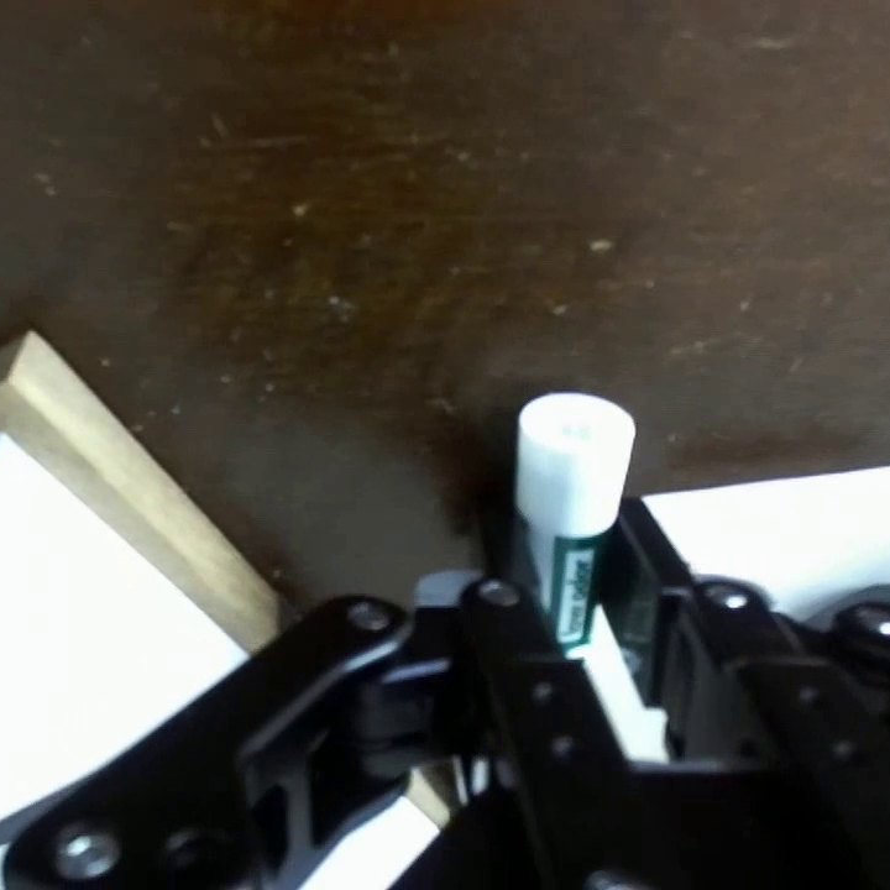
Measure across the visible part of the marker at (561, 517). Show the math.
Physical span ~ 1.6 cm
Edge pixels: (518, 509), (610, 528)
Span in pixels = sqrt((610 - 518)**2 + (528 - 509)**2) = 94 px
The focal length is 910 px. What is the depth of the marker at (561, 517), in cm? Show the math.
Distance from the camera = focal length * physical span / span in pixels = 910 * 1.6 / 94 = 15.5 cm
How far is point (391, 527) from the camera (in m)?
0.175
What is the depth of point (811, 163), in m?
0.149
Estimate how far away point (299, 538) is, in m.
0.173
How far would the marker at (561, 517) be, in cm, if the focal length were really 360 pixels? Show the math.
Distance from the camera = focal length * physical span / span in pixels = 360 * 1.6 / 94 = 6.1 cm
